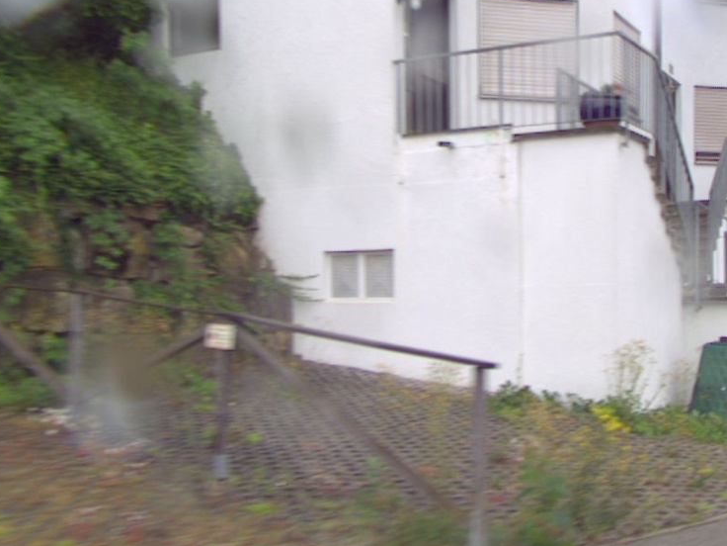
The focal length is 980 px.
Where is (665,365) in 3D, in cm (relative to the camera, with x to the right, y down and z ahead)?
(363, 107, 1163)

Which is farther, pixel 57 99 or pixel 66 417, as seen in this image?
pixel 57 99

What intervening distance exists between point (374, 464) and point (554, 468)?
56.2 inches

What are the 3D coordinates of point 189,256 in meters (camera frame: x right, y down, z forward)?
(-1.97, -0.17, 11.21)

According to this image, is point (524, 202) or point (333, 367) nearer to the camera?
point (524, 202)

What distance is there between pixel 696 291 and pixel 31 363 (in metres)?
8.14

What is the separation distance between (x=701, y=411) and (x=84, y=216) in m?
7.25

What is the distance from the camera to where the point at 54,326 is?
9.82m

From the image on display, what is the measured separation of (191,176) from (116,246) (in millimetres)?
1328

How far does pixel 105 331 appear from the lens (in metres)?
10.1

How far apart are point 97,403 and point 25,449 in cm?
179

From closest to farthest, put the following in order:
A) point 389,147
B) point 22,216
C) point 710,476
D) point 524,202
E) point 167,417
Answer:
point 710,476 → point 167,417 → point 22,216 → point 524,202 → point 389,147

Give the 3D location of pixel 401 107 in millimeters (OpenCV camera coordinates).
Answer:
(449, -1820, 11304)

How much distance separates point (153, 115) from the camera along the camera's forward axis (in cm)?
1131

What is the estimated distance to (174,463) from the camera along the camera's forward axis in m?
6.72

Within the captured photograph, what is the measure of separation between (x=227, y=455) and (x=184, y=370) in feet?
11.1

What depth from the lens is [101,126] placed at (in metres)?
10.7

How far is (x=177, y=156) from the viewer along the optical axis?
11.3 meters

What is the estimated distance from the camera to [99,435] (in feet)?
24.6

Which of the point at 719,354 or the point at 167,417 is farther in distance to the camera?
the point at 719,354

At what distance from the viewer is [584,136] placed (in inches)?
406

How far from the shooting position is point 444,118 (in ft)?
42.0

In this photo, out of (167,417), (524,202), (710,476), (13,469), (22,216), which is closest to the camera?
(13,469)
